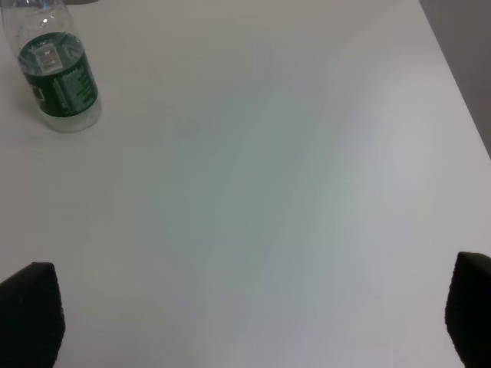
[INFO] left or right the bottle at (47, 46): Left
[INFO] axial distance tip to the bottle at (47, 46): 11.2 in
